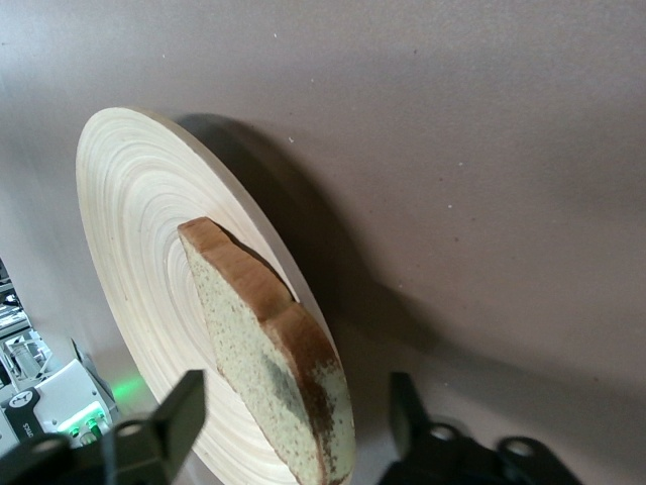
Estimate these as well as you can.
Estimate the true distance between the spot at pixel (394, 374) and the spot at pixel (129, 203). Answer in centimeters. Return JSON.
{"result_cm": 25}

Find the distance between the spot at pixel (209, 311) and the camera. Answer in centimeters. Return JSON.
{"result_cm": 22}

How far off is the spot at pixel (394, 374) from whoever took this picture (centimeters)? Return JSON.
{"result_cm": 15}

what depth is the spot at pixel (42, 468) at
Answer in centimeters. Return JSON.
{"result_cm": 9}

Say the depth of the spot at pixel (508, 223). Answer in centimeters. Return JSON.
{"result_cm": 13}

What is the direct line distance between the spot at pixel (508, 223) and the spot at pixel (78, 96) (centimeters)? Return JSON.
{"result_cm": 38}

